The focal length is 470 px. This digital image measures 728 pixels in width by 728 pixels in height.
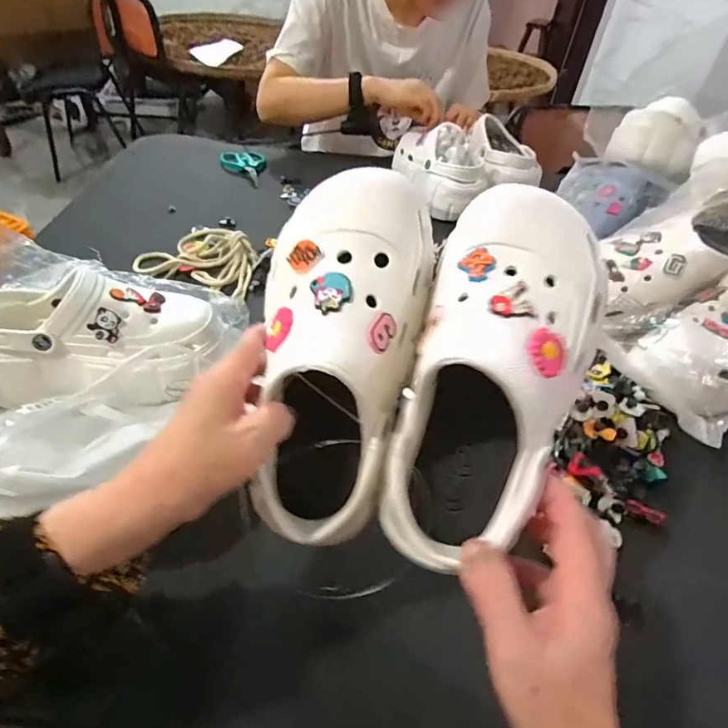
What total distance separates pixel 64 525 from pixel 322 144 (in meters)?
1.122

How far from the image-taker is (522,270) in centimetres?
28.0

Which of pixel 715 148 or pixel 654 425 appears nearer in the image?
pixel 654 425

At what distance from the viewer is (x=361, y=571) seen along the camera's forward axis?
373 millimetres

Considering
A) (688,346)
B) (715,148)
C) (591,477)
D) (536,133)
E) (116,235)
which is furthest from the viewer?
(536,133)

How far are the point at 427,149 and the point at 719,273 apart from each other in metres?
0.489

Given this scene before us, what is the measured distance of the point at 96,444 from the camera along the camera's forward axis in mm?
332

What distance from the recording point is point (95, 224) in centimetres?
73.6

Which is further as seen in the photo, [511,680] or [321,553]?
[321,553]

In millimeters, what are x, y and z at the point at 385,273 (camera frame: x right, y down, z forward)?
(12, -55, 284)

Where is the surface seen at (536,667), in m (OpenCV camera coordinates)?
(0.080, 0.141, 0.214)

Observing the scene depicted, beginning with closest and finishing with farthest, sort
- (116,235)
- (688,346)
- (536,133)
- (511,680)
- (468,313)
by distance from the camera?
(511,680) < (468,313) < (688,346) < (116,235) < (536,133)

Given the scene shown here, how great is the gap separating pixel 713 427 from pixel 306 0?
0.986 m

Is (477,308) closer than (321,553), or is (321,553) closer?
(477,308)

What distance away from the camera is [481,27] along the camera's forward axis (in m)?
1.063

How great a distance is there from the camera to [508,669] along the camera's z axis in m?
0.219

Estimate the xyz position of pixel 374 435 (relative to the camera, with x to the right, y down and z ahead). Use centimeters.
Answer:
(0.6, 4.5, 28.9)

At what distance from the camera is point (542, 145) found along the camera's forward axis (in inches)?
58.95

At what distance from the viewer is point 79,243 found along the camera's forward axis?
71.0 centimetres

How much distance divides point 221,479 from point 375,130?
1062 mm

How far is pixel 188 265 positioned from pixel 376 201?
0.450 metres

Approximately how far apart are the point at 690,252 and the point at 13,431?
68.0 cm

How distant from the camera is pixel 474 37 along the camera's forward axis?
107.2 cm
